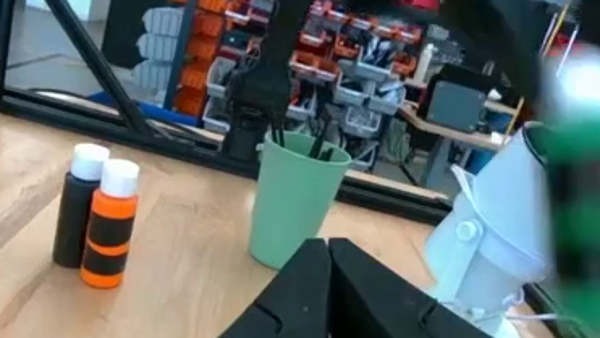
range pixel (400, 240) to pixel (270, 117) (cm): 24
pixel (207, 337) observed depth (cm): 39
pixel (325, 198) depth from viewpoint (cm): 49
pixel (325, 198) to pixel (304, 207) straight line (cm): 2
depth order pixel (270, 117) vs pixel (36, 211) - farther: pixel (270, 117)
